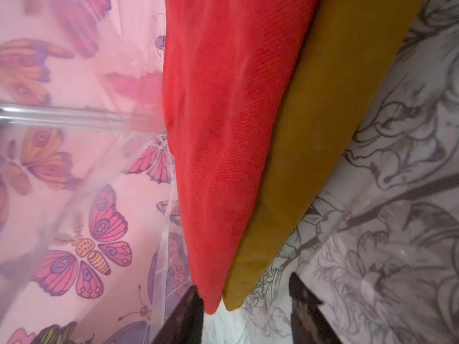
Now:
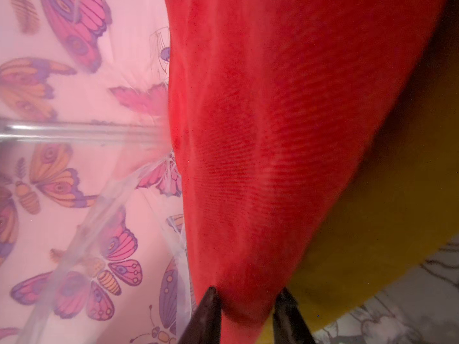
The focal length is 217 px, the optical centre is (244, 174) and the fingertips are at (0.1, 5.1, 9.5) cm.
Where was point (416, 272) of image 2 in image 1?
[345, 166]
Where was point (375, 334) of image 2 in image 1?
[323, 230]
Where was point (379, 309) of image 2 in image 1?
[326, 208]
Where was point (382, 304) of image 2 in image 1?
[327, 203]
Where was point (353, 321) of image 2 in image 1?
[310, 227]
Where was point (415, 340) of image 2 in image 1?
[348, 219]
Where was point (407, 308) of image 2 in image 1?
[343, 198]
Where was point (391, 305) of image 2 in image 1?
[333, 200]
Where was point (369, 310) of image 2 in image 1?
[320, 212]
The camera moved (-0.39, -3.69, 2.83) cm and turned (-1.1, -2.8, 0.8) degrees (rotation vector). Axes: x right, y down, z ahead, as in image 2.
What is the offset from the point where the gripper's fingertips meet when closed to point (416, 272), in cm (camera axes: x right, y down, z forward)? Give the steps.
In image 1: (345, 166)
Lens distortion: small
Without the rotation = (345, 166) rotated by (1.1, 2.8, -0.8) degrees = (358, 160)
Shift in y = 160 - 272 = -112 px
Pixels from centre = 160 - 174 = -14 px
Depth = (focal length * move down - pixels from centre * move ahead) / shift = (217 * (-3.69) - (-14) * 2.83) / (-112) = (-800.73 - (-39.62)) / (-112) = -761.11 / (-112) = 6.8 cm
Right of the camera ~ 5.4 cm
Down from the camera ~ 2.9 cm
From the fingertips = (right, down, depth) - fingertips = (5.4, 2.9, 6.8) - (0.1, 5.1, 9.5) = (5.3, -2.2, -2.7) cm
Between the fingers? no
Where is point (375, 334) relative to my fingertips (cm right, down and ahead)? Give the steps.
In image 1: (323, 230)
Lens distortion: small
Without the rotation = (323, 230) rotated by (1.1, 2.8, -0.8) degrees = (336, 225)
Shift in y = 225 - 334 = -109 px
Pixels from centre = 225 - 174 = 51 px
Depth = (focal length * move down - pixels from centre * move ahead) / shift = (217 * (-3.69) - 51 * 2.83) / (-109) = (-800.73 - 144.33) / (-109) = -945.06 / (-109) = 8.7 cm
Right of the camera ~ 5.2 cm
Down from the camera ~ 6.0 cm
From the fingertips = (right, down, depth) - fingertips = (5.2, 6.0, 8.7) - (0.1, 5.1, 9.5) = (5.1, 0.9, -0.8) cm
Between the fingers? no
